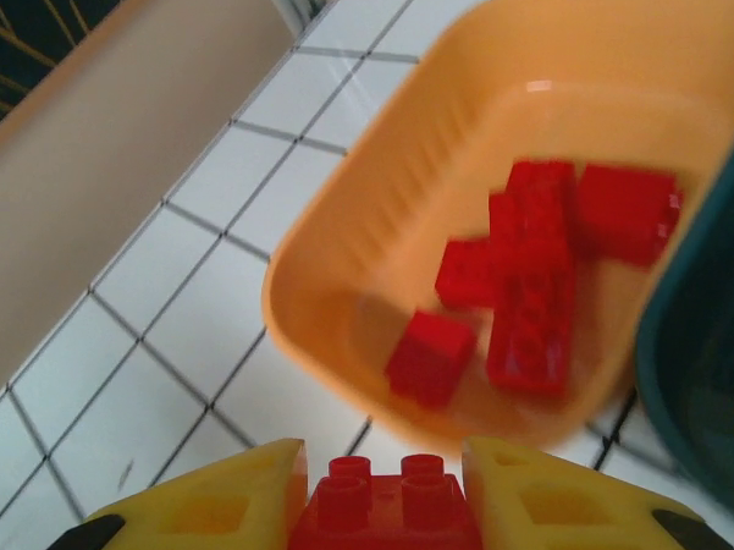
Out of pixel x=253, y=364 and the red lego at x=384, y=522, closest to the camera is the red lego at x=384, y=522.
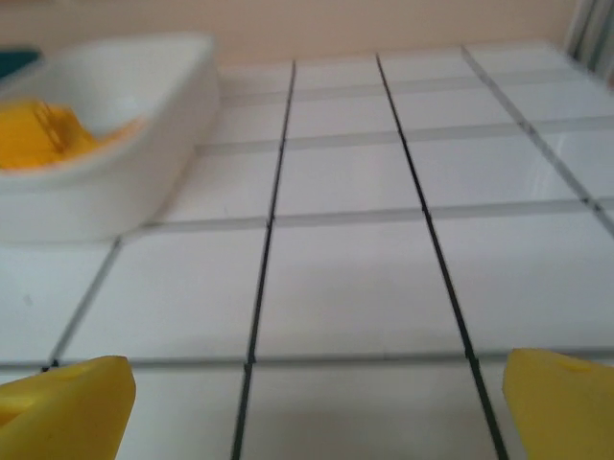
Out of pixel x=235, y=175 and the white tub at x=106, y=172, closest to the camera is the white tub at x=106, y=172.
